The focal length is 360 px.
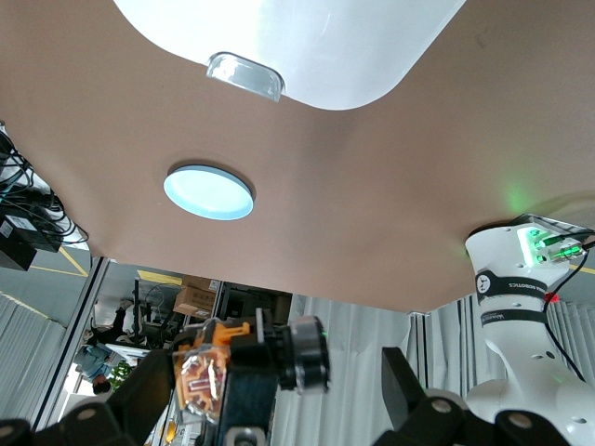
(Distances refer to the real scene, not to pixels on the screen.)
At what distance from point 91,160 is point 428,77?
25.12 inches

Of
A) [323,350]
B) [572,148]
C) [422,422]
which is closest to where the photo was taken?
[422,422]

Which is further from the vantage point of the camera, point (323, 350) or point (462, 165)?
point (462, 165)

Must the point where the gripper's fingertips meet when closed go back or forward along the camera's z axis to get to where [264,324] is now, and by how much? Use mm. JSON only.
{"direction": "forward", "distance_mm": 63}

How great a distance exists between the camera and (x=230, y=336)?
21.6 centimetres

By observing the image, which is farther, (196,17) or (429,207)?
(429,207)

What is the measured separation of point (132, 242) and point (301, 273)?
1.709 ft

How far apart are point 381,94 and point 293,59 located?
0.082 metres

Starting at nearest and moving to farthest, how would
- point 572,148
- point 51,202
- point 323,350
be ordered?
point 323,350 < point 572,148 < point 51,202

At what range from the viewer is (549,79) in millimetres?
443

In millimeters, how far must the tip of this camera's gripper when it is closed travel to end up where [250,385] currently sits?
38

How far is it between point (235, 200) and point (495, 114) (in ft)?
1.661

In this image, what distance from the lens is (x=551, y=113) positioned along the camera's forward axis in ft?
1.601

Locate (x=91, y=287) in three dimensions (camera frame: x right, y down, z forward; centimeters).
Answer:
(-75.2, 22.8, 129.0)

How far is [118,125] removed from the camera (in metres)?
0.611

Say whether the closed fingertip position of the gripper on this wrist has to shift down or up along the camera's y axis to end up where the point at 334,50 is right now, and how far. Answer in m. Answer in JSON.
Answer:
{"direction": "up", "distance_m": 0.194}

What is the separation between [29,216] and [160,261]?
15.25 inches

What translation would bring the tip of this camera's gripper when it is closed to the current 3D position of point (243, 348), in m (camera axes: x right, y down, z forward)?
(-0.020, 0.009, 0.034)

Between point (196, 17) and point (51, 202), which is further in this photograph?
point (51, 202)

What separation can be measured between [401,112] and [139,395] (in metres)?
0.496

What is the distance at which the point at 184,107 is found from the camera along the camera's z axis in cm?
55.5

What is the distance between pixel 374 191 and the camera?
27.45 inches

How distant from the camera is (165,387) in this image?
145 millimetres

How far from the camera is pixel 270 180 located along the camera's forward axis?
70.5 centimetres

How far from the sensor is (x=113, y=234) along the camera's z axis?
103.3cm

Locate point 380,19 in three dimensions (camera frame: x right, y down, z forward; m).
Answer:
(0.057, -0.144, 0.252)

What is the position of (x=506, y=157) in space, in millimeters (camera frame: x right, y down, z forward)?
(331, -108, 573)
